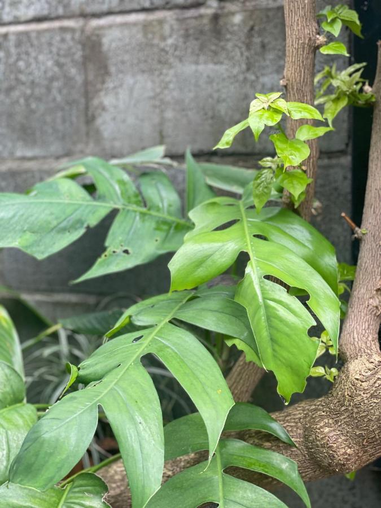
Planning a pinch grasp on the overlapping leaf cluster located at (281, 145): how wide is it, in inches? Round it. About 7 in, judging by the image.
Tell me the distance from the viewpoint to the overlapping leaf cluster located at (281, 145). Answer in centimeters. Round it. Maybe 117 cm.
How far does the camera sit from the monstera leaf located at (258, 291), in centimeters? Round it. Roughly 111 cm.
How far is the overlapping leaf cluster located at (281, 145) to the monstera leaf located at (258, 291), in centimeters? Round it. Best guess: 22 cm.
